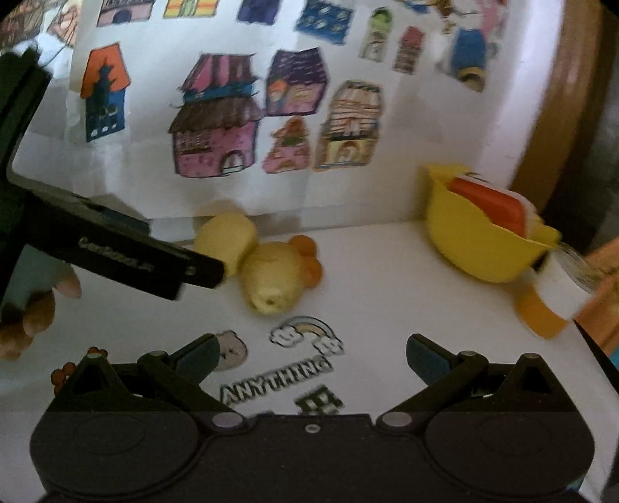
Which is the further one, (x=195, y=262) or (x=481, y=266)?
(x=481, y=266)

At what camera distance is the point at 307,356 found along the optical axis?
8.53 inches

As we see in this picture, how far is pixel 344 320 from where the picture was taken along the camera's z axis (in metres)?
0.25

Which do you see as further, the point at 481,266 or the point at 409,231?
the point at 409,231

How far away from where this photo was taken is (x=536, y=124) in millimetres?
327

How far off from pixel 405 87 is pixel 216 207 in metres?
0.25

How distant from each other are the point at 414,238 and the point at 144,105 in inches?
14.45

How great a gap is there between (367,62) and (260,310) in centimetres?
25.6

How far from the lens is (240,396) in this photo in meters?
0.18

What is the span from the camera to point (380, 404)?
0.20 metres

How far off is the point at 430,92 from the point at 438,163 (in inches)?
4.84

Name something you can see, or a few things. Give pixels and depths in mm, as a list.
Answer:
- white table (387,302): 284 mm
- orange-and-white cup (553,306): 255 mm
- yellow bowl (480,240): 292 mm

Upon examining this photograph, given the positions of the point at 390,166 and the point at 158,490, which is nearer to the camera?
the point at 158,490

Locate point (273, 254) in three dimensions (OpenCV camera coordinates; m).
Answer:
(-0.030, -0.010, 0.222)

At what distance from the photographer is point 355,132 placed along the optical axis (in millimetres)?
283

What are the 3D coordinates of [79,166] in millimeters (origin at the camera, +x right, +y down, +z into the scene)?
(-200, -86, 176)

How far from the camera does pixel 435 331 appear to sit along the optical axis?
0.26m

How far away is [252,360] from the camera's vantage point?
0.20 metres
